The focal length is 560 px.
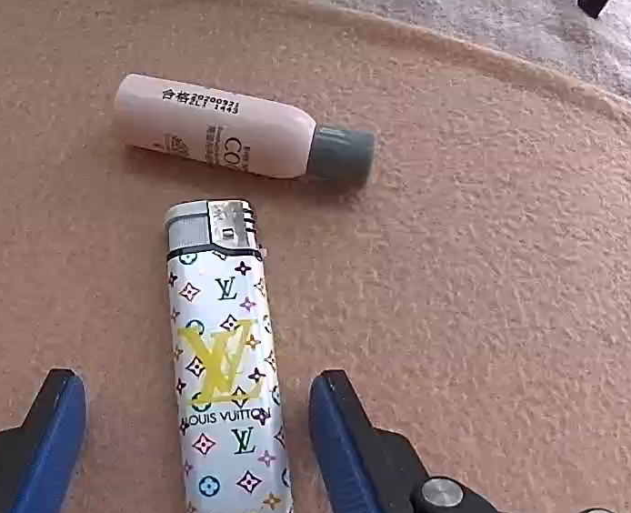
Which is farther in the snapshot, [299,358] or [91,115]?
[91,115]

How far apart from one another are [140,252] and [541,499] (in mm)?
123

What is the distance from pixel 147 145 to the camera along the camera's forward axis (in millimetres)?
148

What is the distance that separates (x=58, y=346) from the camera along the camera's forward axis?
0.416 ft

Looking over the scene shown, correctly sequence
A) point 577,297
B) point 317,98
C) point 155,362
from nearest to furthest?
point 155,362 < point 577,297 < point 317,98

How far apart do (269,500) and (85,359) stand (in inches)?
2.21

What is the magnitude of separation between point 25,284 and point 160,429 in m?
0.053

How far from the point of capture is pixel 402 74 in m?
0.182

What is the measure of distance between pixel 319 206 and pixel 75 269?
68 mm

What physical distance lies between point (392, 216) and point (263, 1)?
9.6 centimetres

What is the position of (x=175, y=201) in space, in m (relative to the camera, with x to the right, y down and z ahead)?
(-0.038, -0.015, 0.150)

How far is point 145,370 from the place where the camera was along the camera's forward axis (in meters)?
0.128

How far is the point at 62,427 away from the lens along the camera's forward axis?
9.6 centimetres

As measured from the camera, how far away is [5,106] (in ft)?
0.519

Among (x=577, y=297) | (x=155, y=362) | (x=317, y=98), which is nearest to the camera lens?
(x=155, y=362)

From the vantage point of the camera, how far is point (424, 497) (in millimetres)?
81

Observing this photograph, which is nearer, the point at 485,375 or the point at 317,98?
the point at 485,375

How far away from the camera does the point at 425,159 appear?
167 millimetres

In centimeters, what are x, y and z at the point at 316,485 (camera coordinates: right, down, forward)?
(0.2, 5.2, 12.1)

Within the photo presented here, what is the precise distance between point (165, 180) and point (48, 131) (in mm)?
43

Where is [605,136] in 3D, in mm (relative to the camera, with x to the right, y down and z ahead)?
(108, -41, 183)

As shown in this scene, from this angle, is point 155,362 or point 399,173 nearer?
point 155,362

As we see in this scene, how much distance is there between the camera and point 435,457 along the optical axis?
0.418 ft
